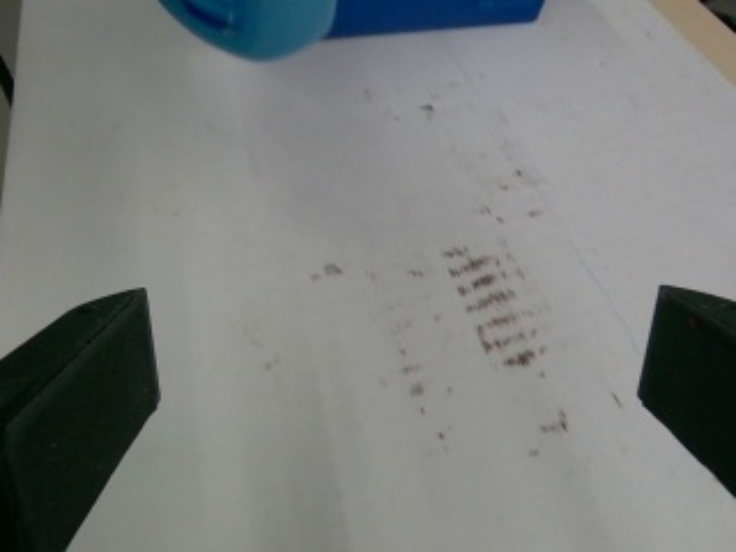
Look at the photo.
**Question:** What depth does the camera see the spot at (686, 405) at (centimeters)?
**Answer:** about 8.6 cm

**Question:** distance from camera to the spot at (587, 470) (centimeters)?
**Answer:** about 22.0 cm

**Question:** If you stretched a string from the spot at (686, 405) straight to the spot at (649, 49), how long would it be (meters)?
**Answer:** about 0.413 m

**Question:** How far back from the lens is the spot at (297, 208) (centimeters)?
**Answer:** about 27.9 cm

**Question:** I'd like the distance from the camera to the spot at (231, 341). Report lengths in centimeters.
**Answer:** about 23.3 cm

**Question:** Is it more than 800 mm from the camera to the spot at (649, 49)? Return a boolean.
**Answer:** false

